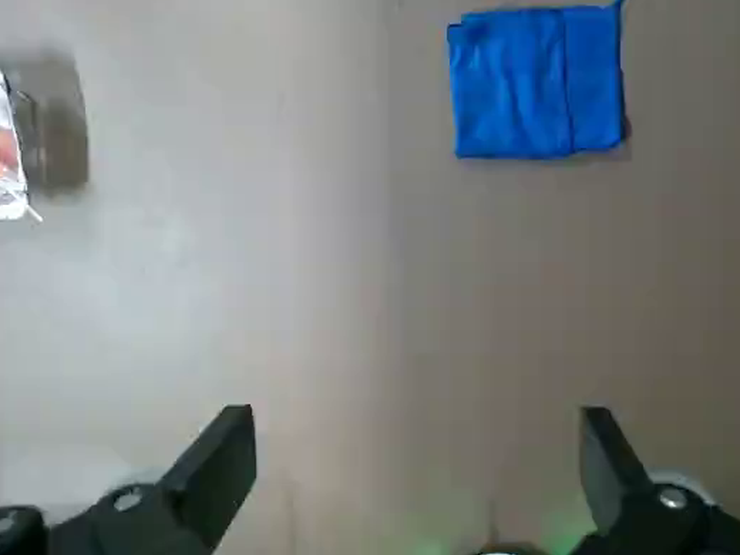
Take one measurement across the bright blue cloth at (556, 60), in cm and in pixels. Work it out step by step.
Physical size ≈ 17.2 cm
Edges: (449, 69), (620, 56)
Size in pixels = sqrt((620 - 449)^2 + (69 - 56)^2) = 171 px
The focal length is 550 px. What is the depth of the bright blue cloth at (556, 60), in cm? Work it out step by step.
Distance = focal length * physical size / size in pixels = 550 * 17.2 / 171 = 55.3 cm
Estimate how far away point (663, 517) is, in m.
0.09
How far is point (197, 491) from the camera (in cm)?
10.8
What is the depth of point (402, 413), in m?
0.63
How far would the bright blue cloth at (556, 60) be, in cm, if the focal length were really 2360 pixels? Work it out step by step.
Distance = focal length * physical size / size in pixels = 2360 * 17.2 / 171 = 237.4 cm
